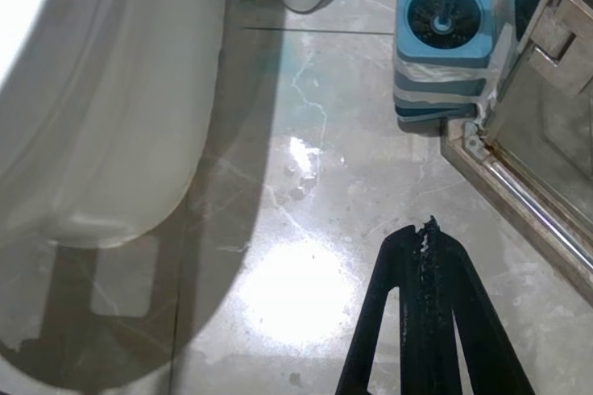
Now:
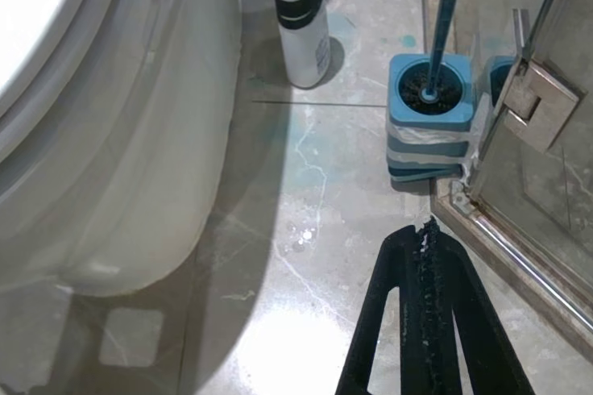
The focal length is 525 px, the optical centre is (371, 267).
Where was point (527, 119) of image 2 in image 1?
[557, 59]
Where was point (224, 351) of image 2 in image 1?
[216, 304]
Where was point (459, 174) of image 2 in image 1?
[473, 114]
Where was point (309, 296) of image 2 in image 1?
[309, 248]
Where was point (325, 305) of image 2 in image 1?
[327, 257]
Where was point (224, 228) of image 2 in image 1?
[216, 174]
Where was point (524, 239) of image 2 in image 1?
[543, 188]
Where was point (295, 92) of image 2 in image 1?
[291, 16]
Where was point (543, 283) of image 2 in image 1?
[560, 236]
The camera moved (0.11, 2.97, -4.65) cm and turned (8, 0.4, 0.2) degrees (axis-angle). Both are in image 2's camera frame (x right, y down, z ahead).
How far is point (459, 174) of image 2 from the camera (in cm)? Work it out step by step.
Match in image 1: (473, 114)
Lens distortion: small
With the camera's turn undone = (473, 114) rotated by (-8, -0.4, -0.2) degrees = (466, 191)
Disparity in y = 191 - 174 = 17 px
Pixels from centre = 191 - 267 = -76 px
Depth = (focal length * move down - pixels from centre * move ahead) / disparity = (525 * 2.97 - (-76) * (-4.65)) / 17 = (1559.25 - 353.4) / 17 = 1205.85 / 17 = 70.9 cm
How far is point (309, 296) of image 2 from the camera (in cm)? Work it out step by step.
Match in image 1: (309, 248)
Lens distortion: small
With the camera's turn undone = (309, 248) rotated by (-8, -0.4, -0.2) degrees = (305, 322)
Disparity in y = 322 - 296 = 26 px
Pixels from centre = 322 - 267 = 55 px
Depth = (focal length * move down - pixels from centre * move ahead) / disparity = (525 * 2.97 - 55 * (-4.65)) / 26 = (1559.25 - (-255.75)) / 26 = 1815 / 26 = 69.8 cm
